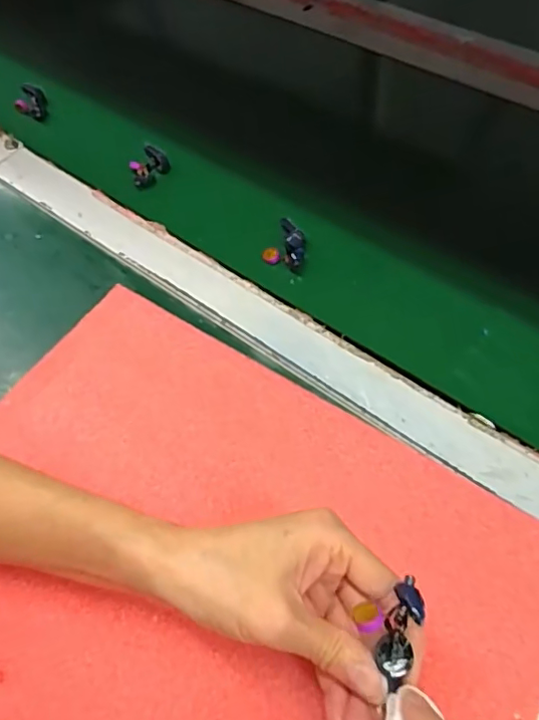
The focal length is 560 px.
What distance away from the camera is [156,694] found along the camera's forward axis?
270 millimetres

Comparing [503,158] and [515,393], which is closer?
[515,393]

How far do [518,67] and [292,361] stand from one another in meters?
0.385

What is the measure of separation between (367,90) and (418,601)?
3.859 feet

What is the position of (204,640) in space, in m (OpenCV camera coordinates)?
(-0.033, 0.141, 0.282)

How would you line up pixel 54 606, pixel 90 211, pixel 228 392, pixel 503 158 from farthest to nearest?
pixel 503 158 > pixel 90 211 > pixel 228 392 > pixel 54 606

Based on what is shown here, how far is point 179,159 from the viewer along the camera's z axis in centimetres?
49.0

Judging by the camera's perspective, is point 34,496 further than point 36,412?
No

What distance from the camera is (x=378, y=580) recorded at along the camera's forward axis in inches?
9.25

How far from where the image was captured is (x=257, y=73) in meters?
1.111

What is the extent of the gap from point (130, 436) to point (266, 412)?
84 millimetres

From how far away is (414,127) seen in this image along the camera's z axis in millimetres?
1212

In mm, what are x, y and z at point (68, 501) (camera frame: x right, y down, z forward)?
(-93, 65, 259)

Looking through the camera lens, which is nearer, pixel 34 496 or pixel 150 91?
pixel 34 496

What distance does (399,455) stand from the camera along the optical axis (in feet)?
1.064

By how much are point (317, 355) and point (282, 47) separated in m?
0.884

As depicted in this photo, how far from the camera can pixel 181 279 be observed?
41.5 cm

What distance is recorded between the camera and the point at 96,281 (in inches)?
16.54

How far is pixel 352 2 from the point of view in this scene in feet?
2.011

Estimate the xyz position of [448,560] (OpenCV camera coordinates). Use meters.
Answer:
(0.093, 0.104, 0.292)

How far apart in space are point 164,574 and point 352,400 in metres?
0.166

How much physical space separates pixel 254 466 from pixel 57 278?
0.223 m

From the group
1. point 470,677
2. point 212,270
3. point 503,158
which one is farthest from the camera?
point 503,158
